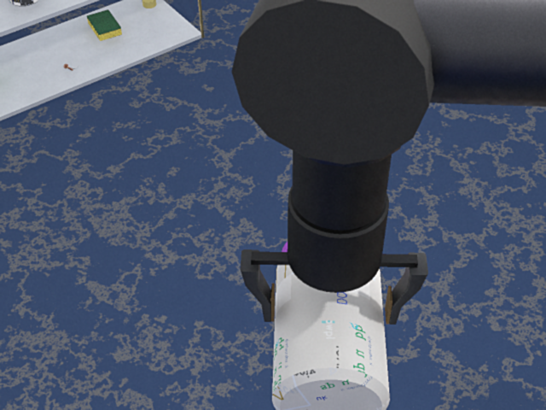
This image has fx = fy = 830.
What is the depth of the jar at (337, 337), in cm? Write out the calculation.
Real size ≈ 8.4 cm
Endpoints: (275, 337), (384, 337)
Size in pixels = 384 - 275 = 109 px
Depth = focal length × real size / size in pixels = 830 × 8.4 / 109 = 64.0 cm
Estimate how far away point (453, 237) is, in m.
1.937
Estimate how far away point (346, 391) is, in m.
0.606
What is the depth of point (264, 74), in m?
0.435
